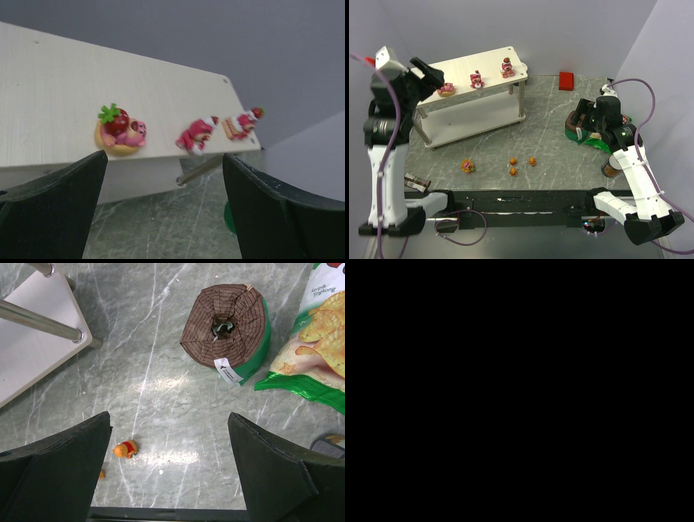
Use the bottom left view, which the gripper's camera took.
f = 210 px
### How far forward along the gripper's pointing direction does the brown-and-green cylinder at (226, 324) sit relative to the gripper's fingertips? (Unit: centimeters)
~18.6cm.

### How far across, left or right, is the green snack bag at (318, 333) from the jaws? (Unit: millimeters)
Right by 188mm.

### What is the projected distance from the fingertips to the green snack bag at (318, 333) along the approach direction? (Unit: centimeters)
~15.1cm.

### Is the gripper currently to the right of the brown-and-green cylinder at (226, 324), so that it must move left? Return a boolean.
False

